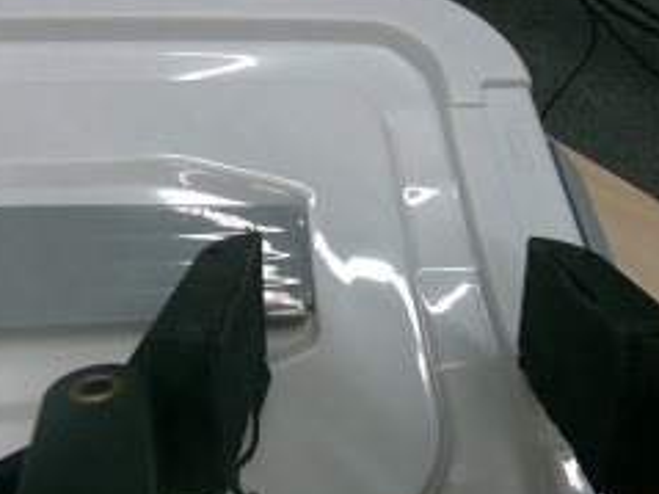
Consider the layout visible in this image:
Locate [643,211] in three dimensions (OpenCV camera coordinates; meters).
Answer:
(0.156, -0.018, 0.293)

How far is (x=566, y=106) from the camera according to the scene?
1.173 metres

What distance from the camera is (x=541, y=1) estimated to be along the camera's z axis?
132.9cm

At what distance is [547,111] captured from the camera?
3.820 ft

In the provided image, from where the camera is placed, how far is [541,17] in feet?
4.267

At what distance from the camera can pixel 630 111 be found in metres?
1.179

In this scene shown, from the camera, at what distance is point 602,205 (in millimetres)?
293

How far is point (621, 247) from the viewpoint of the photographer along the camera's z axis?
0.282 metres

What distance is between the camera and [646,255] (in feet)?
0.918

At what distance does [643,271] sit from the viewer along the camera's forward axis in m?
0.276
